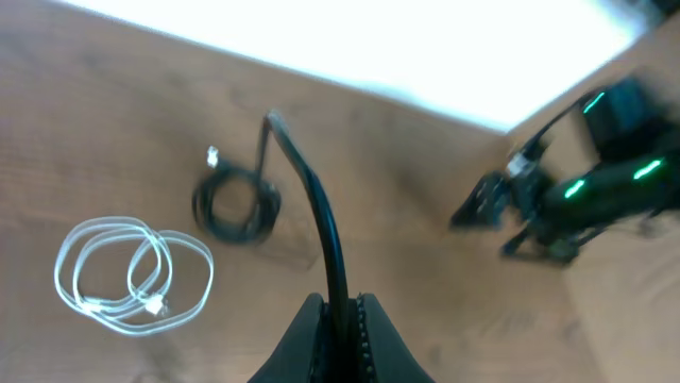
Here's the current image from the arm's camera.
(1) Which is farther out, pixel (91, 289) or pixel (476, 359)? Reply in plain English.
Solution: Farther: pixel (476, 359)
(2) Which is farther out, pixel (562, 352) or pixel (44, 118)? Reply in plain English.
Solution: Farther: pixel (562, 352)
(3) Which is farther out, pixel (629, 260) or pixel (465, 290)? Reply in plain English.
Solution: Farther: pixel (629, 260)
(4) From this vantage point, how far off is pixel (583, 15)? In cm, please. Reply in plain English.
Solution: Pixel (583, 15) sits about 67.0 centimeters away.
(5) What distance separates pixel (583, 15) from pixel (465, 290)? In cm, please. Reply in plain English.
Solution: ~58.6 centimeters
